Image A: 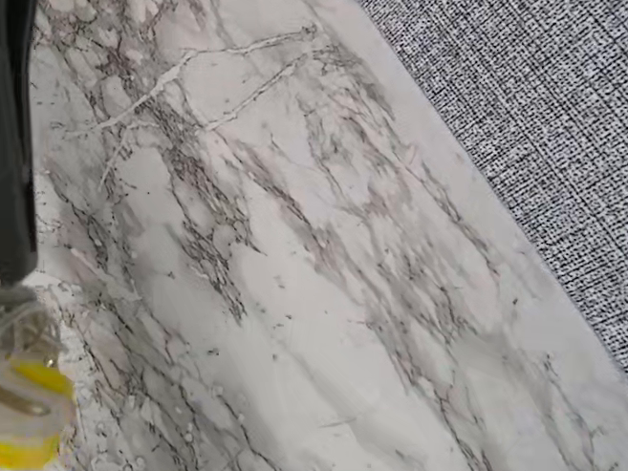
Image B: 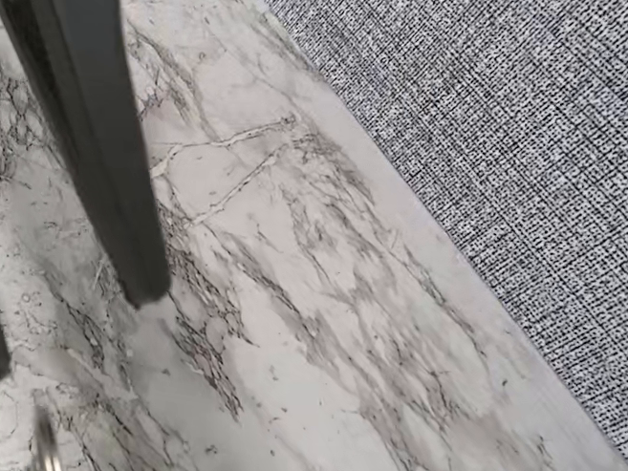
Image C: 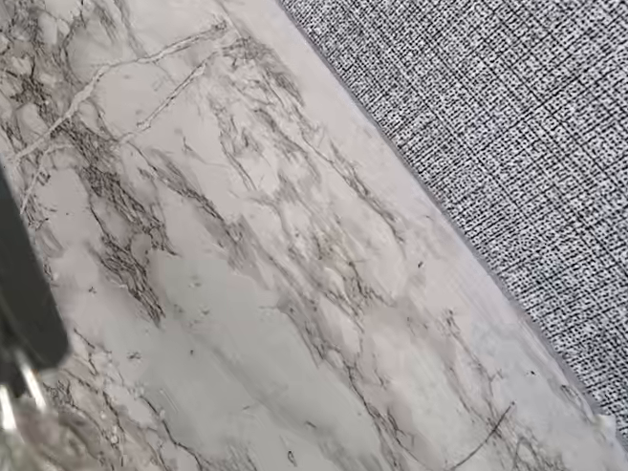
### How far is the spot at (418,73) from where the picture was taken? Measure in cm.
68

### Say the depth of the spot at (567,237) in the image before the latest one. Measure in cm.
66

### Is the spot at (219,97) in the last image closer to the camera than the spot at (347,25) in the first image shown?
Yes

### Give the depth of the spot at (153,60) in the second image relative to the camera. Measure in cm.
57

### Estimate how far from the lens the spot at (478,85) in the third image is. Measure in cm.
65

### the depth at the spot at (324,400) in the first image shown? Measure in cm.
41

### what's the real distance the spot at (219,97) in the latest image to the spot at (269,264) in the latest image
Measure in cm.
15

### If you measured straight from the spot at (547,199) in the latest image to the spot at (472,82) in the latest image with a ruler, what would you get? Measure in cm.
11

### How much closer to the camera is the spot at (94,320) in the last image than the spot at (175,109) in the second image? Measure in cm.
15

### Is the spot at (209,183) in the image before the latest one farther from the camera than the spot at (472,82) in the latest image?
No

